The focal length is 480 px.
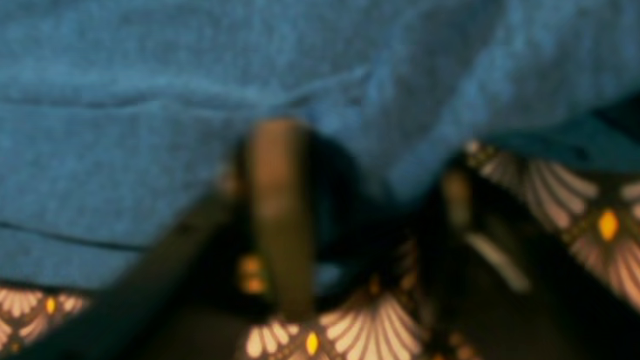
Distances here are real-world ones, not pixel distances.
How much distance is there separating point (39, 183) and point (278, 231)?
5.01 inches

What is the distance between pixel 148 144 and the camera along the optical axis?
144 millimetres

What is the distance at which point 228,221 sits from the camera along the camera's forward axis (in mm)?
87

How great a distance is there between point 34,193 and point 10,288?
0.180 ft

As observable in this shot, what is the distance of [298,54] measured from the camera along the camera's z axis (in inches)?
5.60

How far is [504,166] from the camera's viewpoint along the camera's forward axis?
10.4 cm

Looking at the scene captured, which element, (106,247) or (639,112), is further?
(106,247)

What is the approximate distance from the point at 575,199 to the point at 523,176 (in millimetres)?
13

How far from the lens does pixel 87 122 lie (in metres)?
0.167

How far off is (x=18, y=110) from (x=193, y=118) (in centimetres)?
9.0

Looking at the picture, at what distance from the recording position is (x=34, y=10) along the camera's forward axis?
192mm

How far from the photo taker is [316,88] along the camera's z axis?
0.139 meters

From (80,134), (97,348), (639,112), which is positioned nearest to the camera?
(97,348)

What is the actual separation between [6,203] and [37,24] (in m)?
0.068

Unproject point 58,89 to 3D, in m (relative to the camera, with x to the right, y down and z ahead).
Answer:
(-0.094, -0.033, 0.183)

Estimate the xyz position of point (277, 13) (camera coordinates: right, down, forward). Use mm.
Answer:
(-12, -50, 146)

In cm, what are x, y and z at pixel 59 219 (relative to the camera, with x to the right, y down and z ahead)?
(-8.4, 1.3, 16.2)

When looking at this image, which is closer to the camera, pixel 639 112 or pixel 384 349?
pixel 639 112

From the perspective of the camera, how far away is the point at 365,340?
133 mm

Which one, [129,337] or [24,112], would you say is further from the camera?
[24,112]

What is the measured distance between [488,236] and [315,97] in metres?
0.074

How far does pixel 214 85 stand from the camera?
5.91 inches

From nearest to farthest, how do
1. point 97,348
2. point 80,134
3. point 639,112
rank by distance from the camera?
point 97,348, point 639,112, point 80,134
